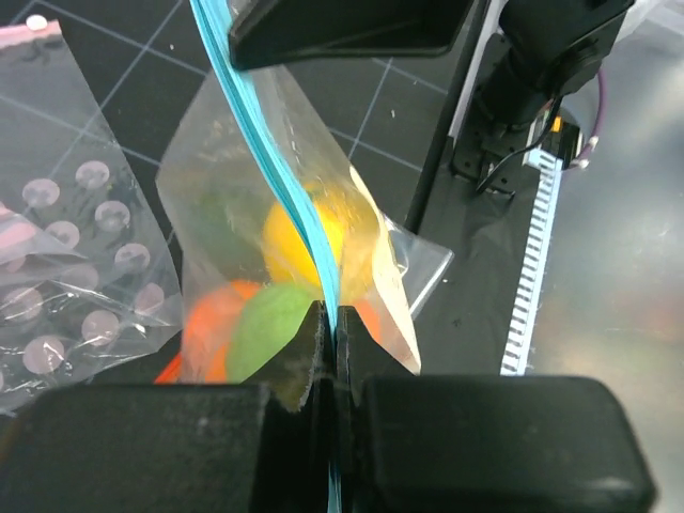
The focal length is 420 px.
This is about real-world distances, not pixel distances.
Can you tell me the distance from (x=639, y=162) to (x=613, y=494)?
55.4 centimetres

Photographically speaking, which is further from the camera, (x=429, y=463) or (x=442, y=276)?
(x=442, y=276)

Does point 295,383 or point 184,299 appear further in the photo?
point 184,299

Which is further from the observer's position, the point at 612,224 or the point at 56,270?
the point at 612,224

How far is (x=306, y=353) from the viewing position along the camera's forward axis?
93 millimetres

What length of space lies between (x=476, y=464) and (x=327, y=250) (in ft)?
0.337

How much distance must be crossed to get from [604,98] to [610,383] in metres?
0.316

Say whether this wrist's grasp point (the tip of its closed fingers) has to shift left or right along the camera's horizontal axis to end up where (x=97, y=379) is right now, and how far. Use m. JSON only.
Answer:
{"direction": "left", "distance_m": 0.173}

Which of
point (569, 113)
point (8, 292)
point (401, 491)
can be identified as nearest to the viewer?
point (401, 491)

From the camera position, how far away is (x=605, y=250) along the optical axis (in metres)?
0.420

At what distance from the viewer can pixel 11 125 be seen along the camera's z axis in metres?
0.343

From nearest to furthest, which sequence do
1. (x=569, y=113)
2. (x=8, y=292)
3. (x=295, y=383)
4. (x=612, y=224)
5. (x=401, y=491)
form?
(x=401, y=491)
(x=295, y=383)
(x=8, y=292)
(x=612, y=224)
(x=569, y=113)

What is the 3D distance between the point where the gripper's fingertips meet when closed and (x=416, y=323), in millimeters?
221

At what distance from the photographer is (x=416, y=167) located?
1.347 feet

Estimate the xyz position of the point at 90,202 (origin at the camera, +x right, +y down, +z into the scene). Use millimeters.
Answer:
(-204, -46, 336)

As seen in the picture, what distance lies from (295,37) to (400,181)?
0.910ft

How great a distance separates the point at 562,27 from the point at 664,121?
0.929ft

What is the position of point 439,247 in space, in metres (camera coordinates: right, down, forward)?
(0.088, -0.011, 0.384)

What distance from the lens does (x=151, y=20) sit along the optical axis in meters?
0.402

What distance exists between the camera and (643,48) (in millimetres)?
529

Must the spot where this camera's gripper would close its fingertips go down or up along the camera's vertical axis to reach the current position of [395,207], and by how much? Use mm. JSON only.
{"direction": "up", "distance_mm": 66}

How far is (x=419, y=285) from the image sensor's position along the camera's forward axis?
363mm

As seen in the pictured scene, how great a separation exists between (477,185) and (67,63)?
39.2cm

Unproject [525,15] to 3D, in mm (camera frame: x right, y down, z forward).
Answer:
(145, -193, 329)

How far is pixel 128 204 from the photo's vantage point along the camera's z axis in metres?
0.342

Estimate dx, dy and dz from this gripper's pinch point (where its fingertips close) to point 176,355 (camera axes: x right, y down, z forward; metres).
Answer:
(-0.121, 0.054, 0.164)

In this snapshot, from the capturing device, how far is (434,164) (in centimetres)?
41.7
